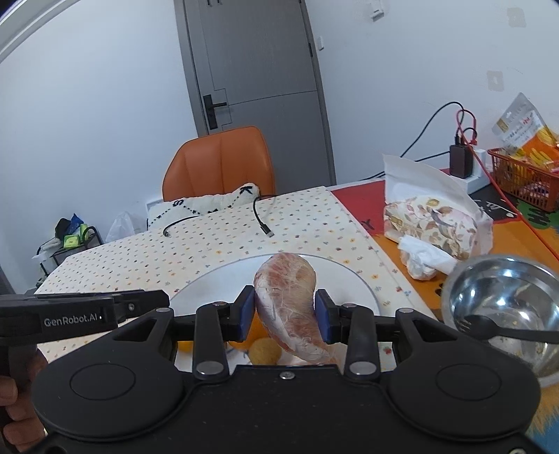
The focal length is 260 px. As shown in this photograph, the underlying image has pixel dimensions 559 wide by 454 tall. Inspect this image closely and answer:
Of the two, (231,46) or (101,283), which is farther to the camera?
(231,46)

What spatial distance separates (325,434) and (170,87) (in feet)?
6.110

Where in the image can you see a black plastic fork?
(503, 330)

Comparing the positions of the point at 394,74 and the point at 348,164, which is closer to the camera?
the point at 394,74

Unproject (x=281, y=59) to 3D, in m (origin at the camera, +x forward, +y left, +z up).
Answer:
(1.483, 0.045, 1.146)

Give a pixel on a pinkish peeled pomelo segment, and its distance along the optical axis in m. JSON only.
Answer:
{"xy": [288, 300], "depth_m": 0.122}

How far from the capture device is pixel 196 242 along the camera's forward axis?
0.457 m

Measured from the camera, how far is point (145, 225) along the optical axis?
1.644 m

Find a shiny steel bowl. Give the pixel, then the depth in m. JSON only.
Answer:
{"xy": [503, 293], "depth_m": 0.175}

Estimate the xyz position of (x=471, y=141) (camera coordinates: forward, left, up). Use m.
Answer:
(0.430, -0.390, 0.188)

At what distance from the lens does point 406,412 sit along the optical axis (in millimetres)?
39

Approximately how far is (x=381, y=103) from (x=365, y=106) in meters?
0.151

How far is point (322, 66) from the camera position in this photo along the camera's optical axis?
147.6cm

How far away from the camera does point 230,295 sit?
0.279 meters

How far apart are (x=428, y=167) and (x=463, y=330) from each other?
0.184 meters

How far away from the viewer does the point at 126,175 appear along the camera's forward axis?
61.76 inches

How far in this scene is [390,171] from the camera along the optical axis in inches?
12.23

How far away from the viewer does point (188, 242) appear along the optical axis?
1.512 feet

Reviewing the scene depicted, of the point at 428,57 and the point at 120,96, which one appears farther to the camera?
the point at 120,96

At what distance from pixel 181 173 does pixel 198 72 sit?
93.0 cm
